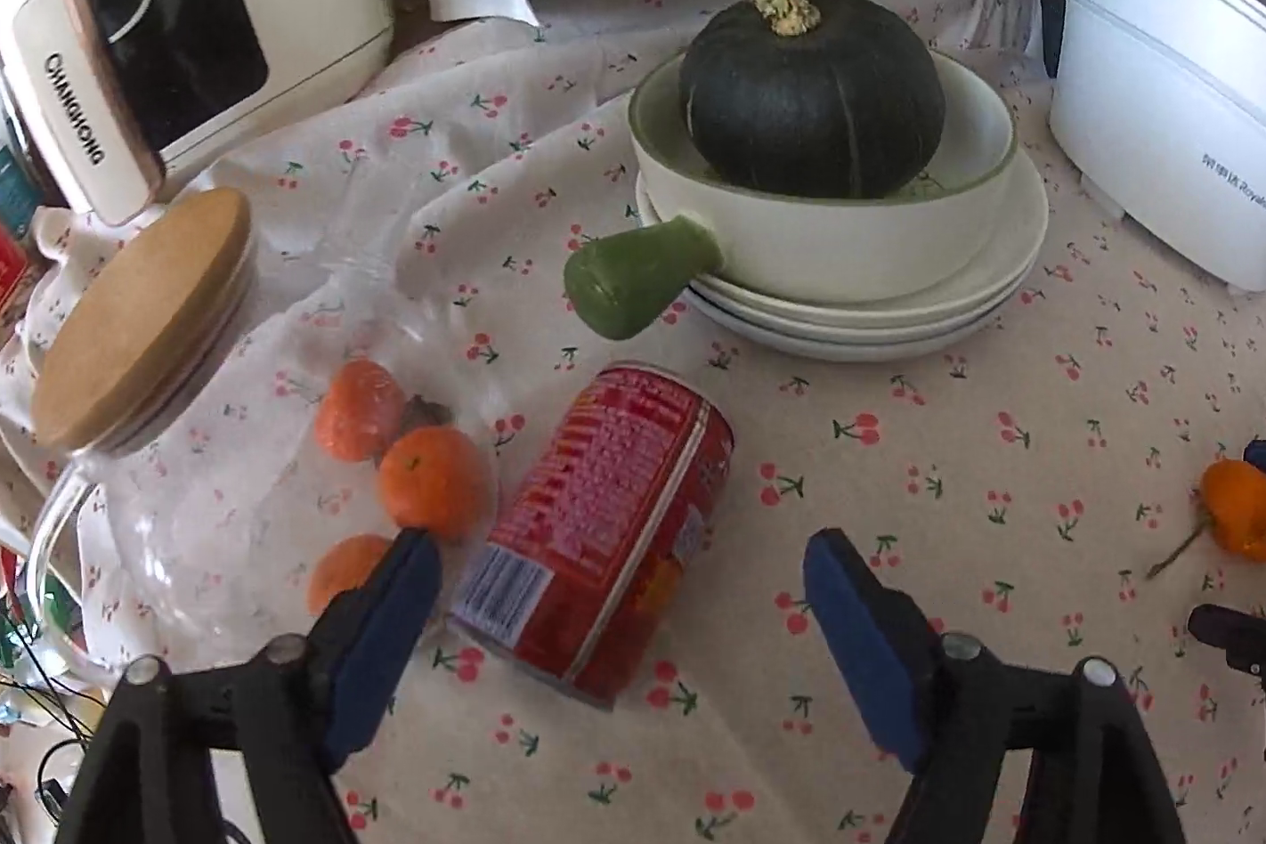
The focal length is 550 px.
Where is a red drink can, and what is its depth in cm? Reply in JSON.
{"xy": [575, 575], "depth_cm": 11.8}
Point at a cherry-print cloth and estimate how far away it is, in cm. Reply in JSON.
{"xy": [693, 837], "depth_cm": 11.3}
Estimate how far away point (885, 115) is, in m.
0.142
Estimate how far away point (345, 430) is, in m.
0.184
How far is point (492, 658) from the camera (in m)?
0.153
